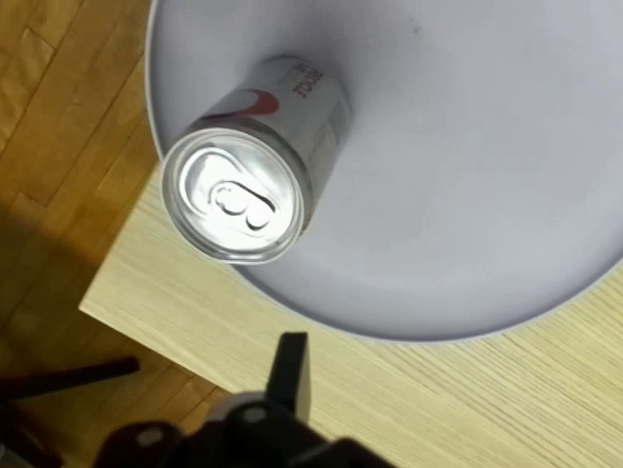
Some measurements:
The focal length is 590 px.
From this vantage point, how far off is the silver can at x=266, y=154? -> 20.8 cm, roughly.
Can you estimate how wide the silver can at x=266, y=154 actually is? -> That'd be about 5.3 cm.
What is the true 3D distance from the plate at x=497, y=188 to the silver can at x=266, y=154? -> Somewhere around 14.8 cm.
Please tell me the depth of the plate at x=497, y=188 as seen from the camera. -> 31.2 cm, roughly.
